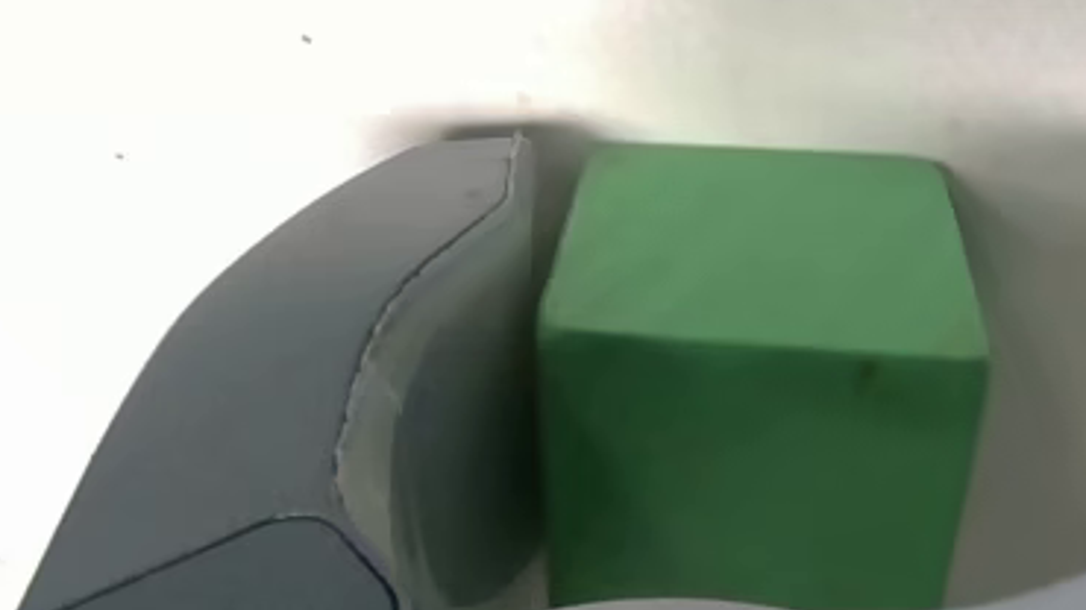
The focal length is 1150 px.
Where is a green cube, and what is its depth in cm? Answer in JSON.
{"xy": [770, 341], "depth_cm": 10.3}
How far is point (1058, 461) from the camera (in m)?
0.148
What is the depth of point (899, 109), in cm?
12.8
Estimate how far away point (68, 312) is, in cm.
16.8
